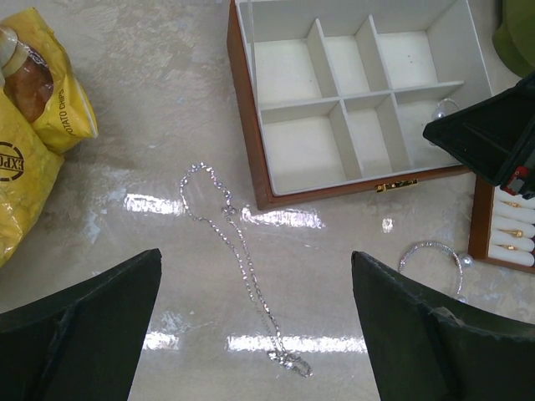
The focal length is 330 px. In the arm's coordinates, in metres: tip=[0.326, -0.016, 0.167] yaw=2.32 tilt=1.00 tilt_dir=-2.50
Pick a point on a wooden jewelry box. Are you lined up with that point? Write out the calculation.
Wooden jewelry box: pixel (331, 108)
Where the gripper would land if lowered straight down: (234, 255)
Error right in the image ≈ 0.088 m
Error up in the image ≈ 0.138 m
Image right, in the arm's axes = (cos(yaw), sin(yaw)) = (cos(2.32), sin(2.32)) = (-0.681, 0.732)
Image up, in the arm's axes = (-sin(yaw), cos(yaw)) = (-0.732, -0.681)
Move = error right · image right + error up · image up = 0.088 · (-0.681, 0.732) + 0.138 · (-0.732, -0.681) = (-0.161, -0.030) m
New position = tip + move = (0.326, -0.016) + (-0.161, -0.030) = (0.165, -0.046) m
Length of the move = √((-0.161)² + (-0.030)²) = 0.164 m
Lined up (within 0.02 m)? 0.164 ≥ 0.02, so no
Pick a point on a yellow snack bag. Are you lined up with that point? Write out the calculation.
Yellow snack bag: pixel (43, 88)
Where the gripper would land if lowered straight down: (234, 255)
Error right in the image ≈ -0.135 m
Error up in the image ≈ 0.112 m
Image right, in the arm's axes = (cos(yaw), sin(yaw)) = (cos(2.32), sin(2.32)) = (-0.681, 0.732)
Image up, in the arm's axes = (-sin(yaw), cos(yaw)) = (-0.732, -0.681)
Move = error right · image right + error up · image up = -0.135 · (-0.681, 0.732) + 0.112 · (-0.732, -0.681) = (0.010, -0.175) m
New position = tip + move = (0.326, -0.016) + (0.010, -0.175) = (0.336, -0.191) m
Length of the move = √(0.010² + (-0.175)²) = 0.175 m
Lined up (within 0.02 m)? 0.175 ≥ 0.02, so no
